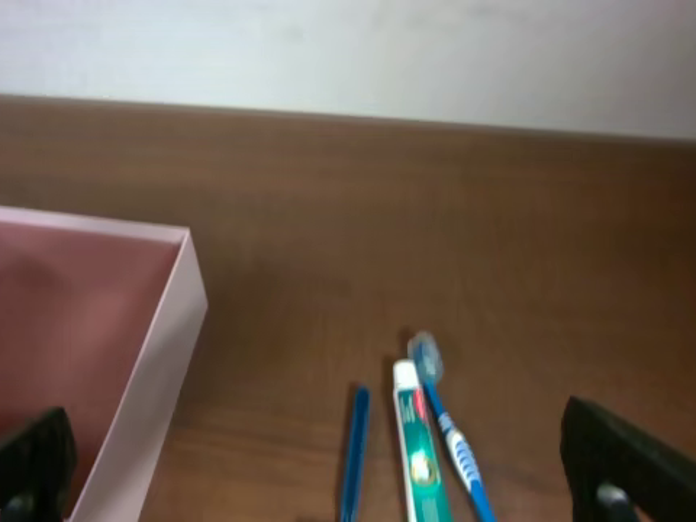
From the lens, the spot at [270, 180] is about 19.8 in away.
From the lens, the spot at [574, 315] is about 16.6 in away.
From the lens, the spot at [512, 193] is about 20.5 in away.
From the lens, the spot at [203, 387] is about 13.6 in away.
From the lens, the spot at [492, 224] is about 19.1 in away.
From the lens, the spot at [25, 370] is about 13.3 in away.
